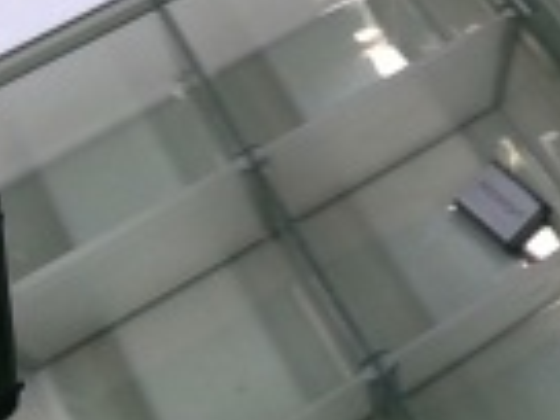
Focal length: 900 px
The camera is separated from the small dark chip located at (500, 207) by 7.9 inches.
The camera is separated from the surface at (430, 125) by 8.1 inches.
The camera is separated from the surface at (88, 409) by 8.0 inches.
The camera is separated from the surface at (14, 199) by 8.8 inches.
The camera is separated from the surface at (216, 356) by 8.0 inches.
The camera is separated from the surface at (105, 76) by 8.3 inches.
